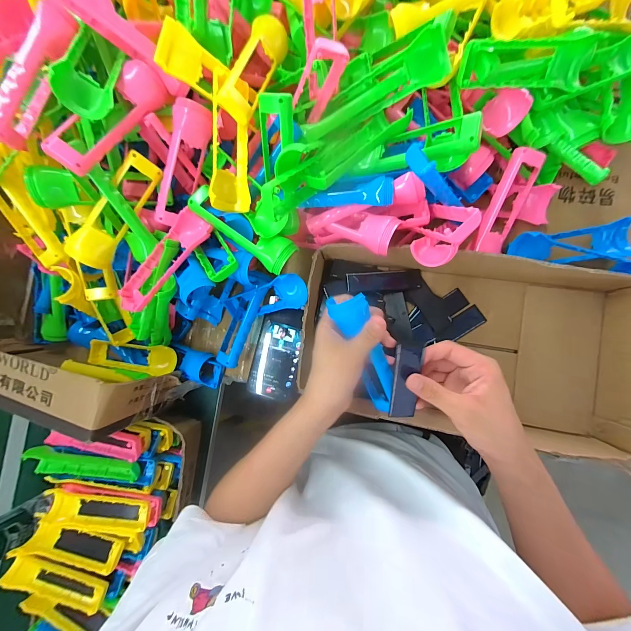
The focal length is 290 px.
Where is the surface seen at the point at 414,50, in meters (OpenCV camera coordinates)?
(0.115, -0.307, 0.331)

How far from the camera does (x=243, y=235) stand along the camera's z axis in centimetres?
37.9

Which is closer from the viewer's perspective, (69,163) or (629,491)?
(69,163)

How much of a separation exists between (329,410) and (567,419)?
0.37 meters

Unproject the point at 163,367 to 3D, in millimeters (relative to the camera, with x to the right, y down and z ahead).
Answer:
(-256, 88, 482)

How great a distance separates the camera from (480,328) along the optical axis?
0.43m

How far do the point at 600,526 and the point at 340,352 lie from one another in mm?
1719

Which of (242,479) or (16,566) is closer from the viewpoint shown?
(242,479)

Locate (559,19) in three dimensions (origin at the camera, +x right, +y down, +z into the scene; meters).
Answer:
(0.296, -0.360, 0.348)

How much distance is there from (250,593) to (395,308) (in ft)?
1.17

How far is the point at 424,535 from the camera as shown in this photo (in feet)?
0.86

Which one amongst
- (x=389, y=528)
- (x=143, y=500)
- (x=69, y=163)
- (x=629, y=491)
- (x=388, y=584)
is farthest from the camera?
(x=629, y=491)

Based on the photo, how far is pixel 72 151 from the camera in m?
0.31

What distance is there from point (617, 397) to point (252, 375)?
0.51 metres

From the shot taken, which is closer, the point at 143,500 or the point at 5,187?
the point at 5,187

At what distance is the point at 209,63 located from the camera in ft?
1.12

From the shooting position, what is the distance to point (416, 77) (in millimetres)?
350

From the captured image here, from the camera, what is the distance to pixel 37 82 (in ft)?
1.09

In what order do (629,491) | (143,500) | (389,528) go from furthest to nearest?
(629,491), (143,500), (389,528)

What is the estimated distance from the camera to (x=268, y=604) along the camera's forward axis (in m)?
0.21

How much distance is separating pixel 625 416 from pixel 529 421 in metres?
0.11

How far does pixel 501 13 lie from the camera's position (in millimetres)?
366

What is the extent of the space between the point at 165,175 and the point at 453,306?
44.5 cm
